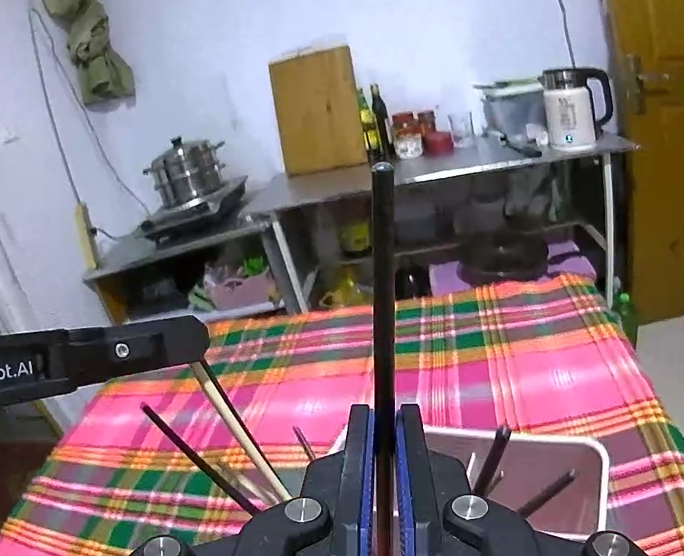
Query: For my depth test, please say which of point (91, 466) and point (381, 66) is the farther object.
Result: Point (381, 66) is farther.
Query: From where this photo was taken, how far away is point (531, 191)? Round it.
Result: 5 ft from the camera.
Query: Estimate the camera's range to point (63, 55). Round it.
Result: Somewhere near 4 ft.
Query: Estimate depth: point (664, 85). Round it.
Result: About 3 ft.
Query: How far back from the lens is point (466, 40)? Round it.
Result: Roughly 5 ft from the viewpoint.
